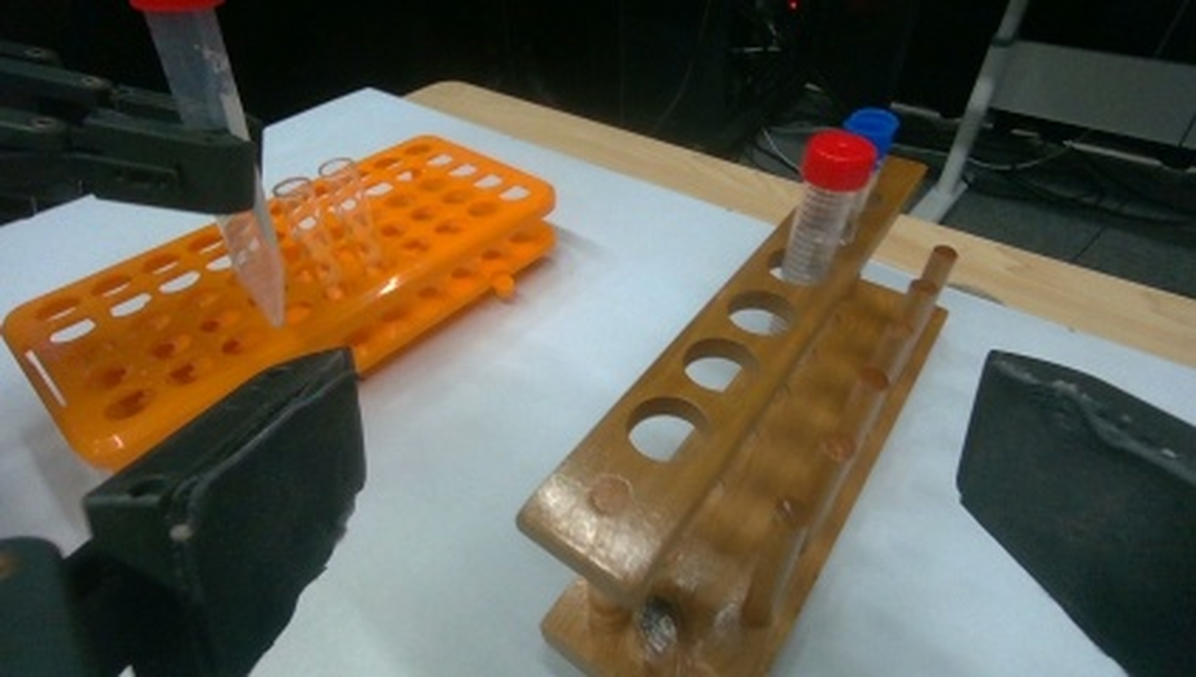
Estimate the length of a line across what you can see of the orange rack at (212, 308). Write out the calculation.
Actual span ≈ 24.3 cm
Edge pixels: (45, 408), (538, 177)
Span in pixels = √((538 - 45)² + (408 - 177)²) = 544 px
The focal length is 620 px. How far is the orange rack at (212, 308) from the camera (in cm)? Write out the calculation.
Depth = focal length × actual span / span in pixels = 620 × 24.3 / 544 = 27.7 cm
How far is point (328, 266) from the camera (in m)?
0.272
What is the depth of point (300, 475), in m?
0.072
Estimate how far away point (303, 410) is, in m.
0.072
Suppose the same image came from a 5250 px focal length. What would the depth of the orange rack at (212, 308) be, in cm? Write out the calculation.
Depth = focal length × actual span / span in pixels = 5250 × 24.3 / 544 = 234.5 cm
